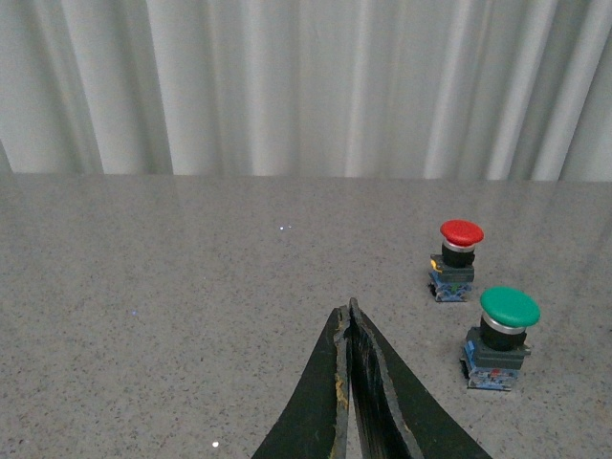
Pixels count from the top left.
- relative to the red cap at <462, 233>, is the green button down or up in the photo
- down
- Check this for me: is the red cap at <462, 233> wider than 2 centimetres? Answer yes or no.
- yes
